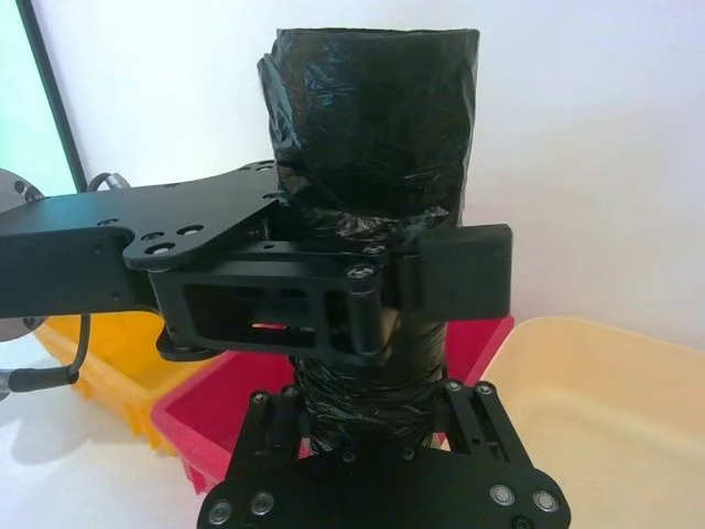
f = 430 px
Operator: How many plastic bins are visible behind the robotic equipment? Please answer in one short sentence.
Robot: There are three plastic bins visible.
Operator: Less than 14cm from the camera: is that where pixel (160, 280) is?
Robot: yep
Operator: Does the upright garbage bag at (375, 109) appear closer to the camera than pixel (533, 269) in this picture?
Robot: yep
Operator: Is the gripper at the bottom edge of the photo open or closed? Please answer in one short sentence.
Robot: The gripper is open, with its jaws apart.
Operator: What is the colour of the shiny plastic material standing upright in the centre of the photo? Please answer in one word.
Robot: Black
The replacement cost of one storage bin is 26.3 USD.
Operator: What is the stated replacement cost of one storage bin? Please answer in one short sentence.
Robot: The replacement cost of one storage bin is 26.3 USD.
Operator: Which is the more faraway one, pixel (38, 131) or pixel (359, 174)?
Robot: pixel (38, 131)
Operator: Is distance camera to pixel (26, 439) smaller than 20cm?
Robot: nope
